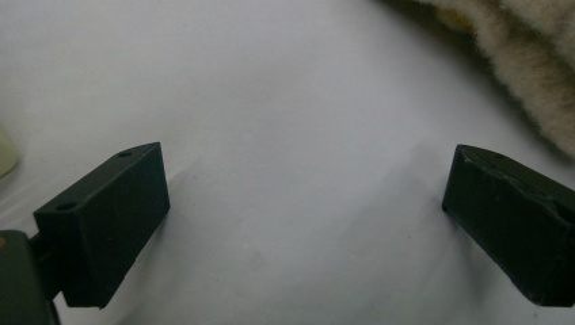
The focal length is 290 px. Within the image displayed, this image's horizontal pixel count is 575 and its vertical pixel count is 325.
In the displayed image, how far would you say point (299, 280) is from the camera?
88 mm

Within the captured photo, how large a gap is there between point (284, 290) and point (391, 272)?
3.3cm

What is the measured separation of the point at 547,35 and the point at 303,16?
0.091m

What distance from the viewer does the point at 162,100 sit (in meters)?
0.115

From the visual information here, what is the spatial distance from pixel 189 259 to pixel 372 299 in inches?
2.22

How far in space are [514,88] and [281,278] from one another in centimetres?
11.2

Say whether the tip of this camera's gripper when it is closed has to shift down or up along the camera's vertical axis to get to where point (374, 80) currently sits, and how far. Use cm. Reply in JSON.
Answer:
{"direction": "up", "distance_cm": 4.0}

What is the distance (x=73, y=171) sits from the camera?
0.102 meters

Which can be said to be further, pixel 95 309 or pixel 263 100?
pixel 263 100

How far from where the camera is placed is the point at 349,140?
109 millimetres

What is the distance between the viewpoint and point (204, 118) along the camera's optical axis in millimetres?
111

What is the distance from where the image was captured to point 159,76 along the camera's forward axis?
11.9cm

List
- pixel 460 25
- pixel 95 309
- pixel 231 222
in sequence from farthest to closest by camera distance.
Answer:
pixel 460 25, pixel 231 222, pixel 95 309

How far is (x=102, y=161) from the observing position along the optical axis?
0.339 ft

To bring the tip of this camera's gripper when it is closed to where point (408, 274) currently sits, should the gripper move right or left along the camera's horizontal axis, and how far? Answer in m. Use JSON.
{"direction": "right", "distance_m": 0.027}

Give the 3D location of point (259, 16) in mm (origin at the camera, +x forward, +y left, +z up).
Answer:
(134, 12, 67)

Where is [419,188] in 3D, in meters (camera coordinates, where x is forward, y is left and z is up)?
(0.101, -0.046, -0.009)

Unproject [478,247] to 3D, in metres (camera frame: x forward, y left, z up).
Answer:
(0.093, -0.061, -0.027)

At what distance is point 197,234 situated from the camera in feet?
0.307

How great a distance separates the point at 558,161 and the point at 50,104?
0.630ft

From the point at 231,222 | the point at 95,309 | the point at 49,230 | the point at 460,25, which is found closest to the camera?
the point at 49,230

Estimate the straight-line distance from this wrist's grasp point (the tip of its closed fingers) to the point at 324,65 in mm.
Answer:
49

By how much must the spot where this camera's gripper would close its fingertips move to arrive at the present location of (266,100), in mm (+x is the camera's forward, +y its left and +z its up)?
(3, 18, 31)

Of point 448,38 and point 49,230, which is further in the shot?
point 448,38

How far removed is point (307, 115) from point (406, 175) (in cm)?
4.2

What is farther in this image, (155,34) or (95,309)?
(155,34)

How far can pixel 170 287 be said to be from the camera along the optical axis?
8.7 cm
